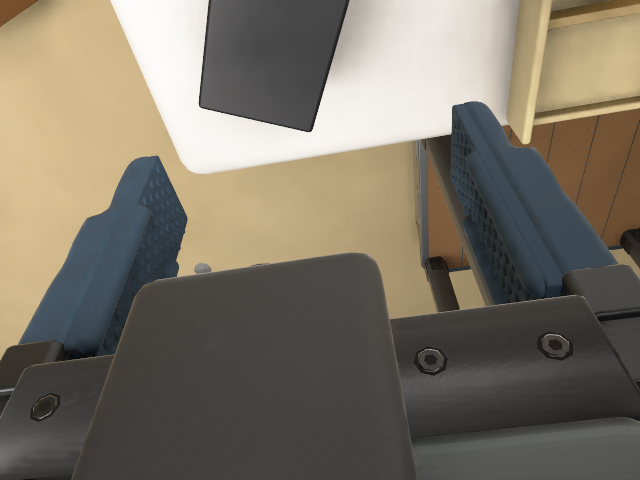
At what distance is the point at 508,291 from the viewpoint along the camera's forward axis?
110 millimetres

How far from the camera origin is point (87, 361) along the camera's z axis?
0.08 meters

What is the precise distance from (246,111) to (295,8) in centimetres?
5.1

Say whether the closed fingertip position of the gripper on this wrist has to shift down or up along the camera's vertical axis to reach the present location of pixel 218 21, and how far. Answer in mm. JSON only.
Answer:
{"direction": "up", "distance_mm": 65}

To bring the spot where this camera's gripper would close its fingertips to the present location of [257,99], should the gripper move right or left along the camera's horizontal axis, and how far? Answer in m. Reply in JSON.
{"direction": "left", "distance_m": 0.025}

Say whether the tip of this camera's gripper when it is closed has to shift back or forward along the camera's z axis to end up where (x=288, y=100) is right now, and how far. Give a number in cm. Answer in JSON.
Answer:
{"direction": "forward", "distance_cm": 5.7}

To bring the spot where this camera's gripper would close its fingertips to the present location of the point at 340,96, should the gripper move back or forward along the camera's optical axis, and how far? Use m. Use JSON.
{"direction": "forward", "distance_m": 0.115}

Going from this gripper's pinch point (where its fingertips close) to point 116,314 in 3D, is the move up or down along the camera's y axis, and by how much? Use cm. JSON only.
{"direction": "down", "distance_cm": 4.3}

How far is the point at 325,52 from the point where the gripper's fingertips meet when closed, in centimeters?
7.1

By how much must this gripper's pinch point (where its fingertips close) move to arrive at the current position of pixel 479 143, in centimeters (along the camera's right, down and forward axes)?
(4.7, -0.1, -3.2)

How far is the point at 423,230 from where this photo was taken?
1176mm

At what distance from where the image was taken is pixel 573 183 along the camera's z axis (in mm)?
1088

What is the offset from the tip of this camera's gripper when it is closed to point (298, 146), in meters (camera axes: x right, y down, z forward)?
(-0.010, -0.034, 0.137)

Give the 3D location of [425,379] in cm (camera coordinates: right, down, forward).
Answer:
(1.5, 2.0, 6.6)

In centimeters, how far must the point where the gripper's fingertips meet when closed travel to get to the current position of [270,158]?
14.9

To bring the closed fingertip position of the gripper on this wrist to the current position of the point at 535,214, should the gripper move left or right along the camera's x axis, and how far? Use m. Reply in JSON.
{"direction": "right", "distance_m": 0.050}

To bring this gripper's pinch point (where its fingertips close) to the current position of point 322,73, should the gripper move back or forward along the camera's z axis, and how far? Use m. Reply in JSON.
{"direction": "forward", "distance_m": 0.049}

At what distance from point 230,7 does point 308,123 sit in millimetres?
60

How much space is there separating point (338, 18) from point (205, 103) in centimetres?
7.1

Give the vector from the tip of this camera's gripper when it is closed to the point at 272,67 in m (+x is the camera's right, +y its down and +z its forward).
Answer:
(-0.017, -0.051, 0.047)
